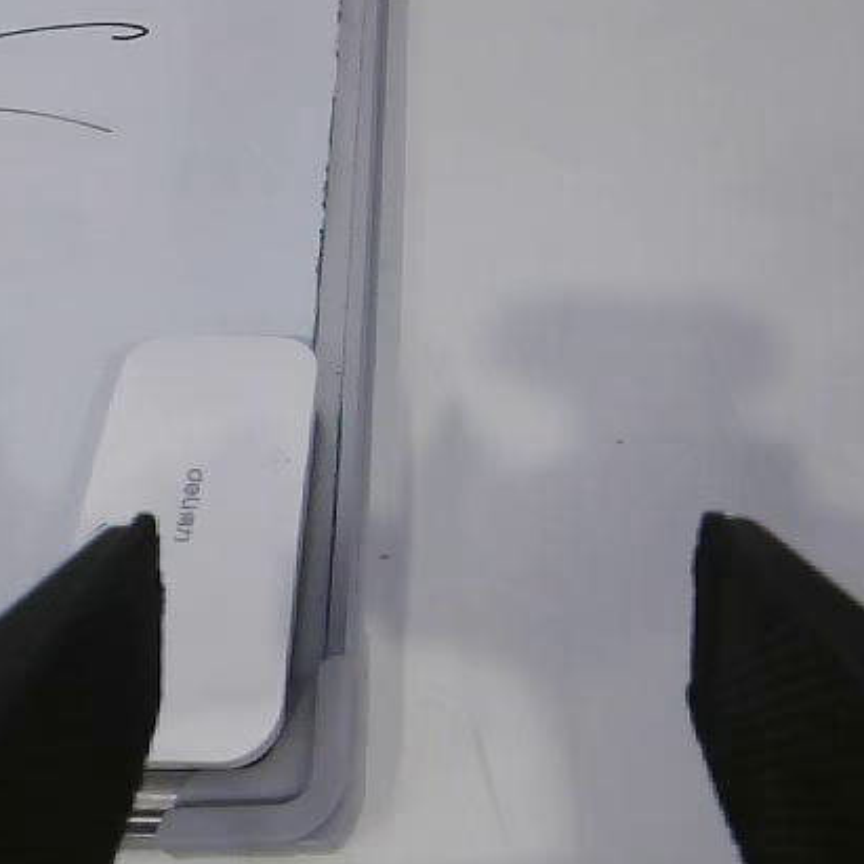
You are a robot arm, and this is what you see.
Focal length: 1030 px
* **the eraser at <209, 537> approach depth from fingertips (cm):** 13.9
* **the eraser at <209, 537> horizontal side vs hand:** left
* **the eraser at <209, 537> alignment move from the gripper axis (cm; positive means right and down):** [-5.6, 8.4]
